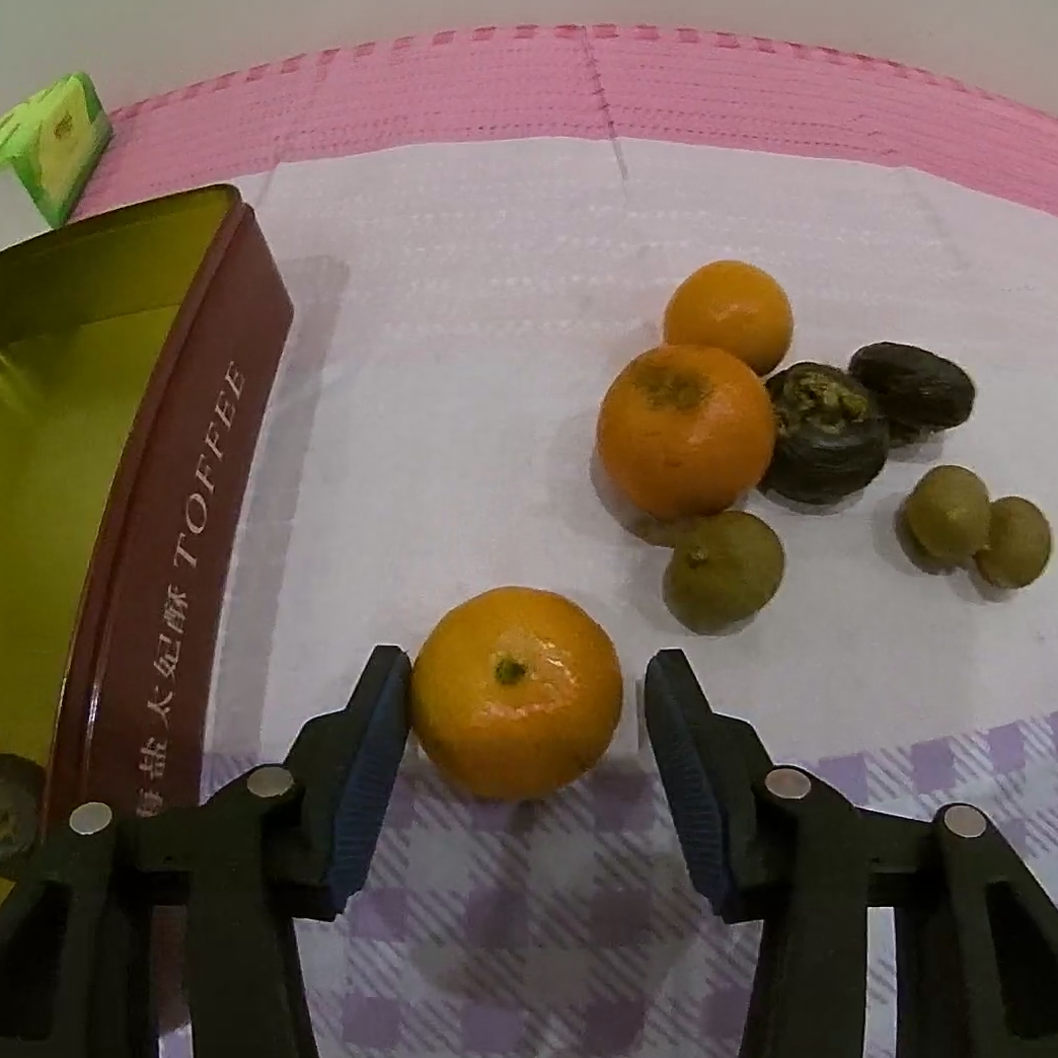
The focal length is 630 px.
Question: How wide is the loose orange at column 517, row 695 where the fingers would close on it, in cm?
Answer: 4.1

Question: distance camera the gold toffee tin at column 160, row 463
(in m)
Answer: 0.122

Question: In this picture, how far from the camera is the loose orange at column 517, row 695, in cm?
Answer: 10.5

